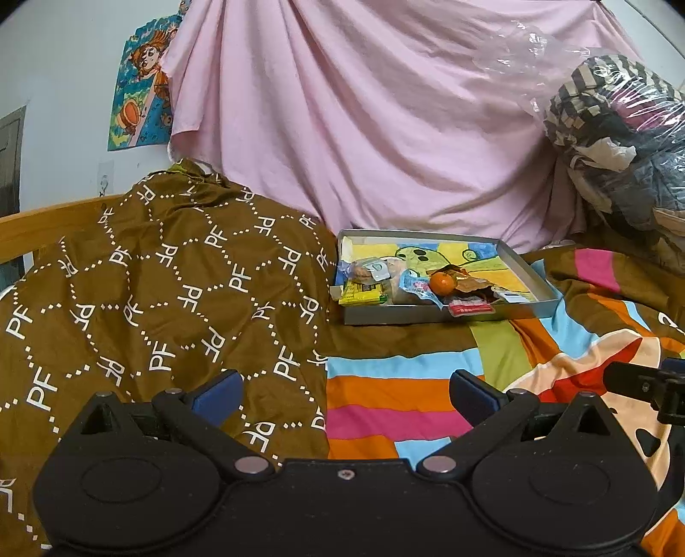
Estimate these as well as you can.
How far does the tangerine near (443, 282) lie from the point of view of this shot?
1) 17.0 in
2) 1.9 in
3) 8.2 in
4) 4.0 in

1)

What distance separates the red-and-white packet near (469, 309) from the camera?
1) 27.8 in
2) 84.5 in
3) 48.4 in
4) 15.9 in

4)

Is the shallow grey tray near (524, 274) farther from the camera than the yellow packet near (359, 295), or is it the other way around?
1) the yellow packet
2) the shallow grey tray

2)

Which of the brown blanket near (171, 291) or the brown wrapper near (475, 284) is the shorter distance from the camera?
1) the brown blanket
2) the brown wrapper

1)

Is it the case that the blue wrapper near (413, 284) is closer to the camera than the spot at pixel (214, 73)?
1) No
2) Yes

2)

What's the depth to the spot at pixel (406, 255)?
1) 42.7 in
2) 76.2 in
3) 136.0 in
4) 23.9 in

4)

